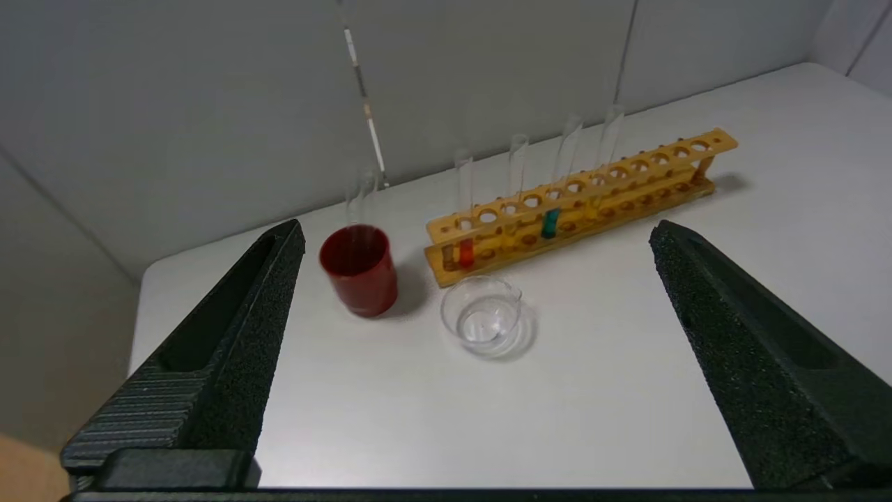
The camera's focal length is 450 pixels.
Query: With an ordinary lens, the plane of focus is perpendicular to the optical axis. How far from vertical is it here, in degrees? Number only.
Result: 50
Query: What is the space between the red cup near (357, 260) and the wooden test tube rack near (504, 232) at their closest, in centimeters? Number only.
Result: 4.6
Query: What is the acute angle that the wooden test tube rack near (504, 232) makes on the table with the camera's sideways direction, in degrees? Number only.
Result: 20
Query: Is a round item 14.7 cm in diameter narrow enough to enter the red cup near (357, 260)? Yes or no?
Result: no
